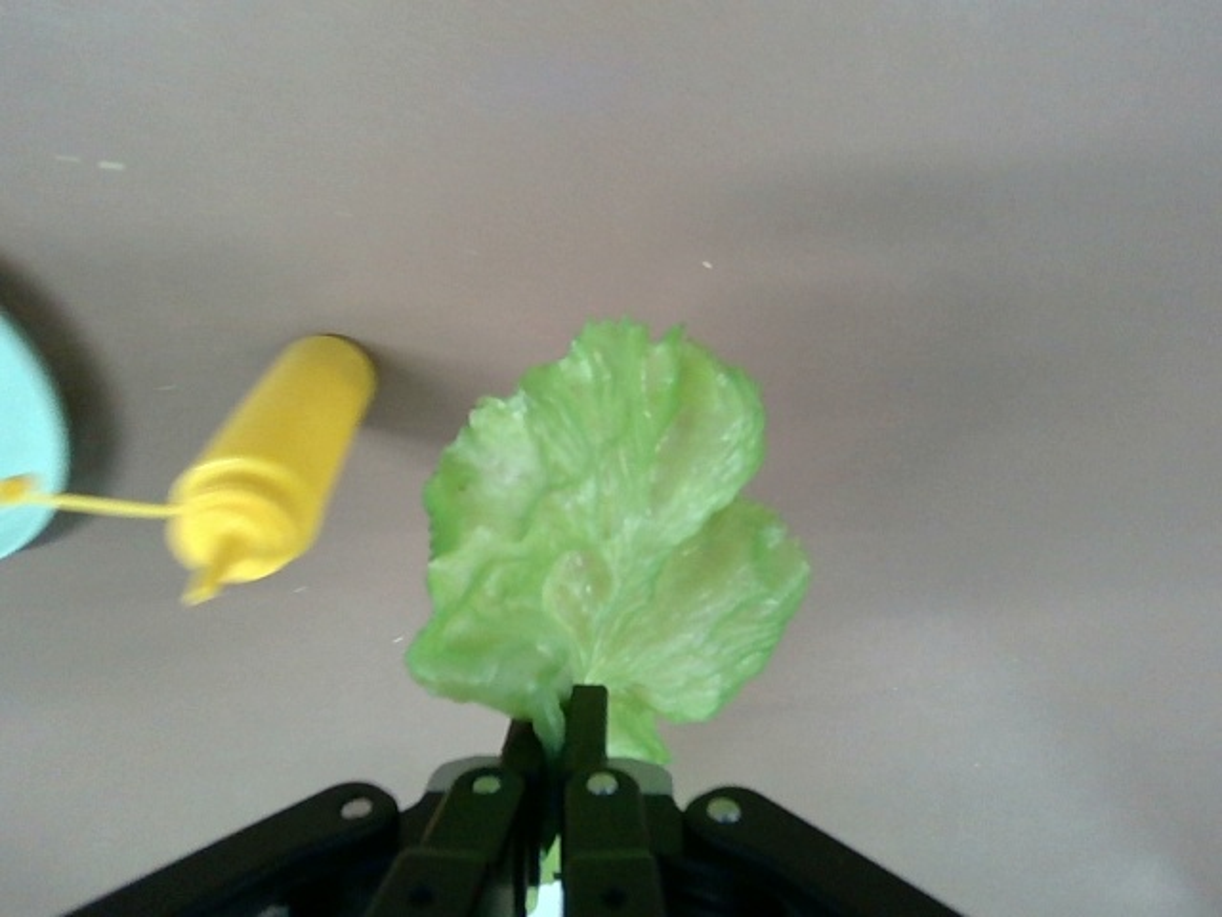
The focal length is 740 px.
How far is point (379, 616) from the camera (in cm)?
45.8
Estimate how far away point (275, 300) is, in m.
0.362
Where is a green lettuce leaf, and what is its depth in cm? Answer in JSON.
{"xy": [604, 554], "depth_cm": 17.0}
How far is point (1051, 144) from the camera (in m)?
0.347
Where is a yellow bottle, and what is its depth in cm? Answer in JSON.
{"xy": [252, 495], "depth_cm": 25.0}
